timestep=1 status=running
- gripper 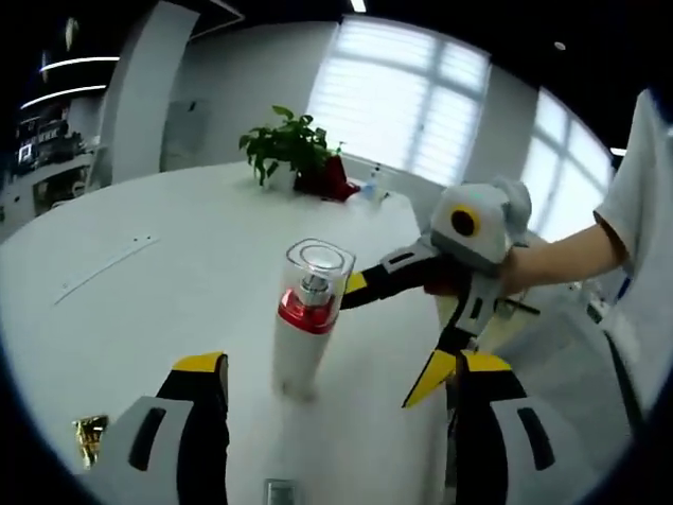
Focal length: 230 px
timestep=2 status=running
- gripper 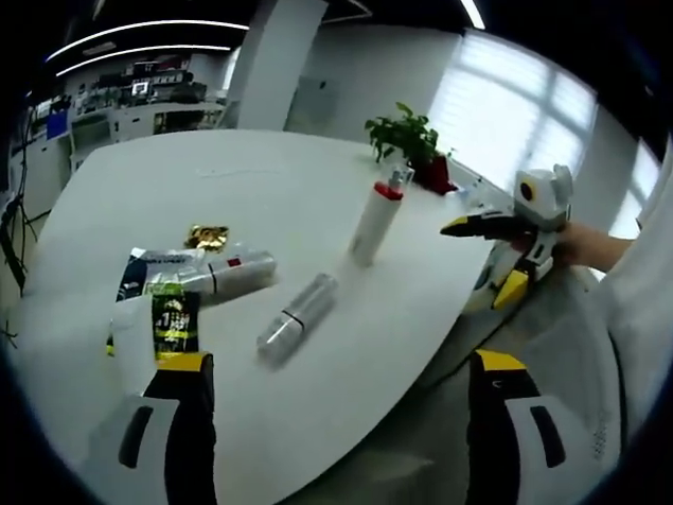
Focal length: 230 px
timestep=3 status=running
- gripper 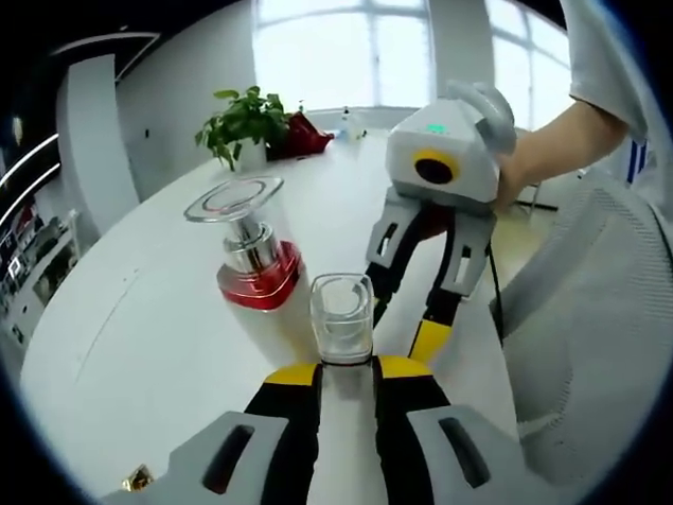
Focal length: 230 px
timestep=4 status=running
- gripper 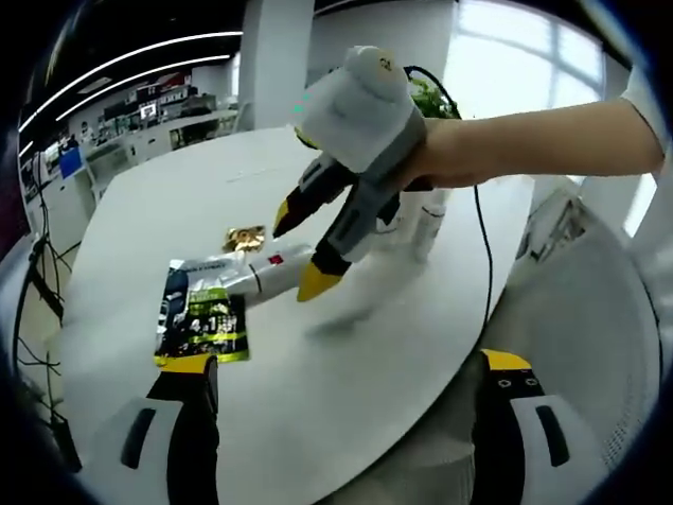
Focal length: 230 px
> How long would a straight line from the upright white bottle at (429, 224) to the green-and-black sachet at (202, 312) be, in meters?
0.30
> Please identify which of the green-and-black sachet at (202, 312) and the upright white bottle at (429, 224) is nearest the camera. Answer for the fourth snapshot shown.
green-and-black sachet
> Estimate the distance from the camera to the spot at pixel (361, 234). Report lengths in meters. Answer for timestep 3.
0.35
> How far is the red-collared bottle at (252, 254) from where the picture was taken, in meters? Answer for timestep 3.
0.09
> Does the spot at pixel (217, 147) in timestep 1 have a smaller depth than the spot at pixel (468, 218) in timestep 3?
No
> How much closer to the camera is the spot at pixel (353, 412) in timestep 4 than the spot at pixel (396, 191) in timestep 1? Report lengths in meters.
2.04
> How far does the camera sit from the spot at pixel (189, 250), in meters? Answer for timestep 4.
0.30
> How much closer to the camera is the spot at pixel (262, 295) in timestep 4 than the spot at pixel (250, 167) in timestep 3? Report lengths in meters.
0.54
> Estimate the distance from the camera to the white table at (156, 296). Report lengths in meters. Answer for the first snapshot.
0.25
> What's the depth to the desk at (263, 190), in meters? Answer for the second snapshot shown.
0.48
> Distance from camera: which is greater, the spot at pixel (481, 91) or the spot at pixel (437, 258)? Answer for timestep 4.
spot at pixel (481, 91)
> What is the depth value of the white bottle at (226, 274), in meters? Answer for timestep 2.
0.23
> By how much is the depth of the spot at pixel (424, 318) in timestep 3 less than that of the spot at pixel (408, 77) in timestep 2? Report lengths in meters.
1.87
